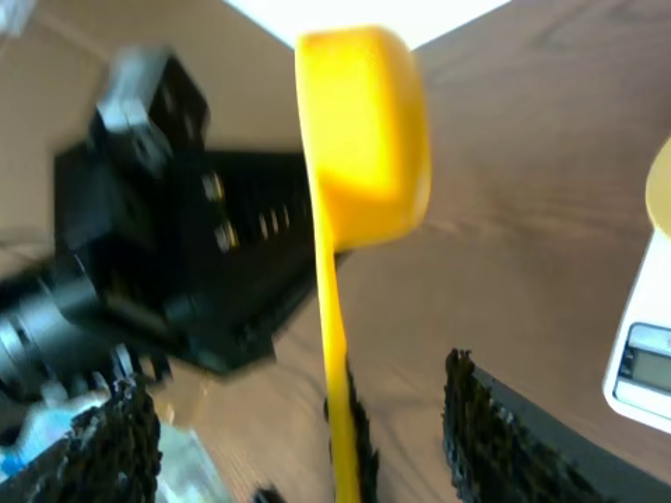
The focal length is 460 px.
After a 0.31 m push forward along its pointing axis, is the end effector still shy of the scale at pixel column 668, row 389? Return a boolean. False
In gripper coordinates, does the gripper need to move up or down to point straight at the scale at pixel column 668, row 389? Down.
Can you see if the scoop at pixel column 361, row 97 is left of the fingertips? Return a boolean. False
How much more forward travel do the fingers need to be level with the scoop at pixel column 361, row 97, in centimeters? Roughly 3.4 cm.
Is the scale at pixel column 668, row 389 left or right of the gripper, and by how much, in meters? 0.237 m right.
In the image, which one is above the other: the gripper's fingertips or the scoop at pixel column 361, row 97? The scoop at pixel column 361, row 97.
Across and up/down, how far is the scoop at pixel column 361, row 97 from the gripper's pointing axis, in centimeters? 1.7 cm right, then 6.0 cm up.
